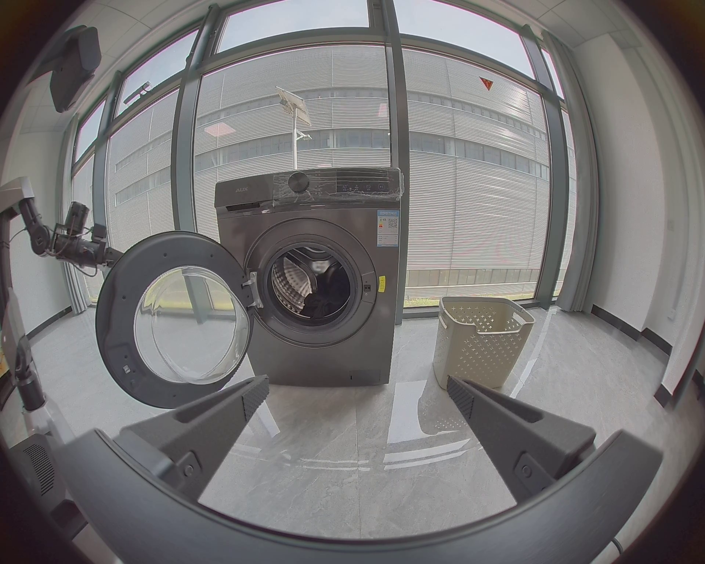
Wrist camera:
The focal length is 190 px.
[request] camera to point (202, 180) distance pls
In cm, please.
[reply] 104.0 centimeters
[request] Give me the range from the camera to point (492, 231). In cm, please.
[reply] 116.7 centimeters
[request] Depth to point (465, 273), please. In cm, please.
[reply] 127.7 centimeters
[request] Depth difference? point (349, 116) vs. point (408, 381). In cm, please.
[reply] 17.6 centimeters
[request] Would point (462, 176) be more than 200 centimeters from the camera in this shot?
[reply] no
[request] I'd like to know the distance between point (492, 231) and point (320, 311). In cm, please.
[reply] 130.4 centimeters
